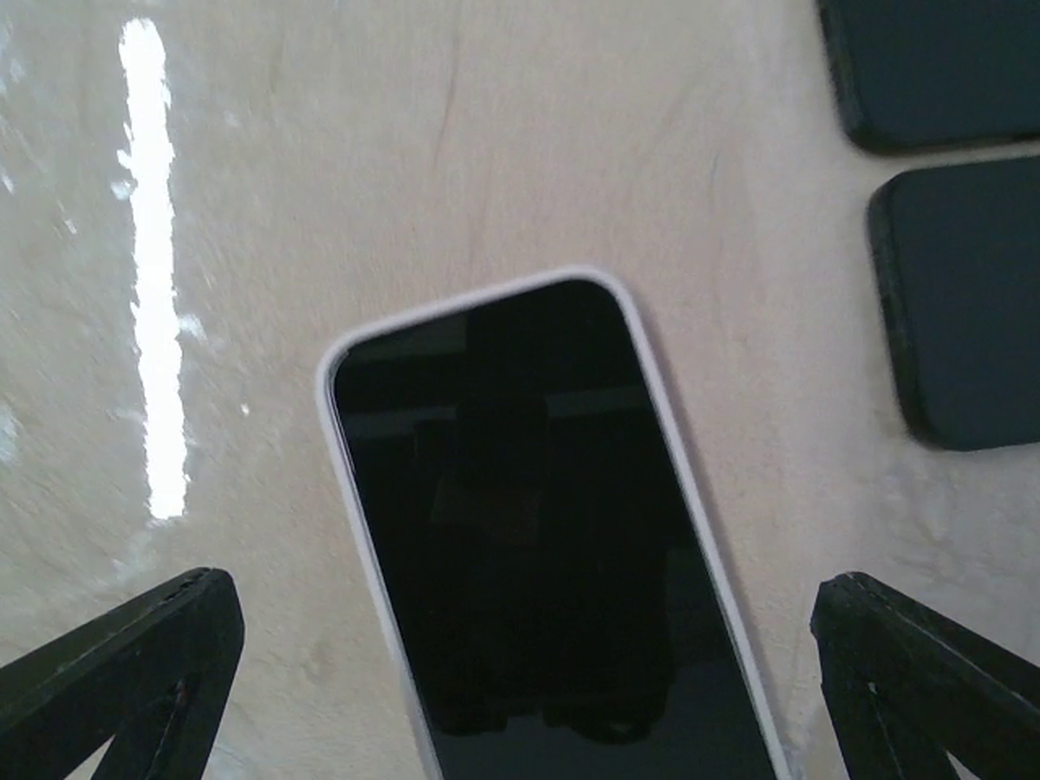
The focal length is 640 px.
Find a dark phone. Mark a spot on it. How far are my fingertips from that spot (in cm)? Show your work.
Where the fingertips would meet: at (524, 608), depth: about 9.6 cm
Dark phone: at (954, 231), depth: about 15.5 cm
Forward = object depth - fingertip depth = 15.5 - 9.6 = 5.9 cm
Right of the fingertips: about 10.7 cm
Down from the fingertips: about -7.2 cm
Total distance = sqrt(forward^2 + right^2 + down^2) = sqrt(5.9^2 + 10.7^2 + (-7.2)^2) = 14.2 cm
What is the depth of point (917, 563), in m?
0.16
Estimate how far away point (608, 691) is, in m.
0.14
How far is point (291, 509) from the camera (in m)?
0.15
